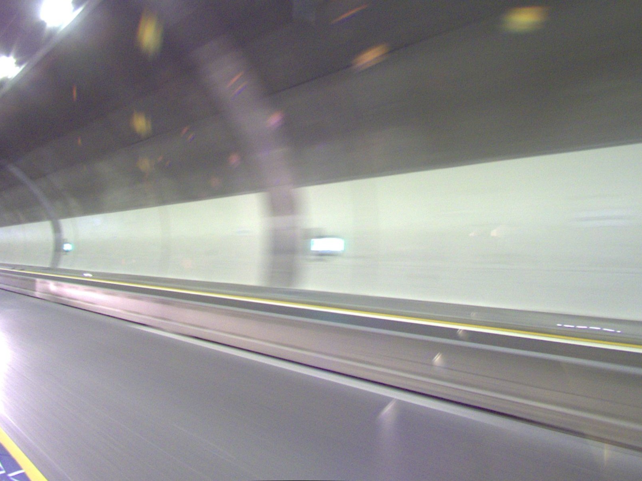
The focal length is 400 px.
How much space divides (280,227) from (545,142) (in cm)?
743

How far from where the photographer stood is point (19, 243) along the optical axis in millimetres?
29951

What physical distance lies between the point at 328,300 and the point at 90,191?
52.4 feet

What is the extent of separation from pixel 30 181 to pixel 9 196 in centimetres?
569

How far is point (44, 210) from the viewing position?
81.9 ft

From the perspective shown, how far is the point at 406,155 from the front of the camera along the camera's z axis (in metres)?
9.51

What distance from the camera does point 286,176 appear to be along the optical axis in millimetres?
11927

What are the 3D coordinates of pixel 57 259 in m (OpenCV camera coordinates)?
(-16.56, 1.20, 24.40)

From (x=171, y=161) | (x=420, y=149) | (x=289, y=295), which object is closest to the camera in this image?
(x=420, y=149)

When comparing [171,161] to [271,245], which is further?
[171,161]

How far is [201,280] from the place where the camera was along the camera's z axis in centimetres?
1470

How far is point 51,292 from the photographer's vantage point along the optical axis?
1028cm

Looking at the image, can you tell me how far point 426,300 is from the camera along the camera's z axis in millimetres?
9280

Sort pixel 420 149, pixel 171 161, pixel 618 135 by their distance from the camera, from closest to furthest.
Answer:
1. pixel 618 135
2. pixel 420 149
3. pixel 171 161

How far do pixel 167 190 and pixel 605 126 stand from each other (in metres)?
14.1

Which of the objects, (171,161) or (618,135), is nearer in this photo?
(618,135)

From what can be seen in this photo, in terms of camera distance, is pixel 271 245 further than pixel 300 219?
Yes

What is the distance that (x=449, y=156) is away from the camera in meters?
8.97

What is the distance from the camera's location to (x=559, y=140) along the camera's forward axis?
25.2 feet

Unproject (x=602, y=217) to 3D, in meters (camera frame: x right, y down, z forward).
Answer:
(5.05, -0.40, 7.48)

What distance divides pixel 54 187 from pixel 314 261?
18.3 metres

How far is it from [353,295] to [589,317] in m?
5.00

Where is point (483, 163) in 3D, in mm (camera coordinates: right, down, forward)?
(3418, -1588, 8639)
